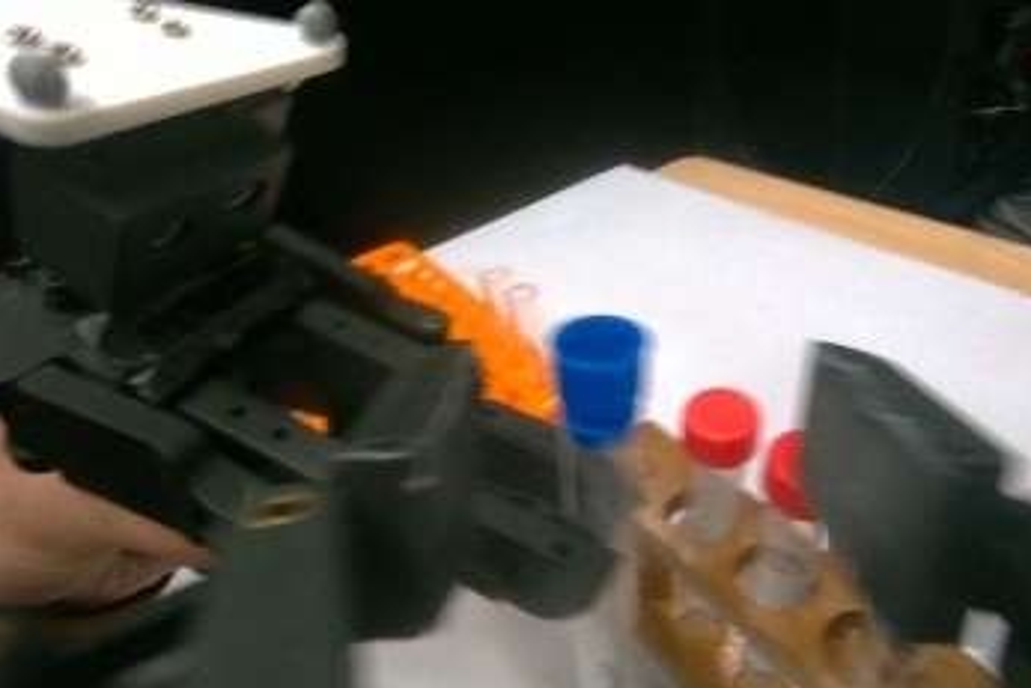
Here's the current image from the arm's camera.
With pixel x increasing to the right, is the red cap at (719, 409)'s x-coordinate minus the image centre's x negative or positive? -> Positive.
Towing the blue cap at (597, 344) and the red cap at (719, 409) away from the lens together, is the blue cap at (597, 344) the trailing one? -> Yes.
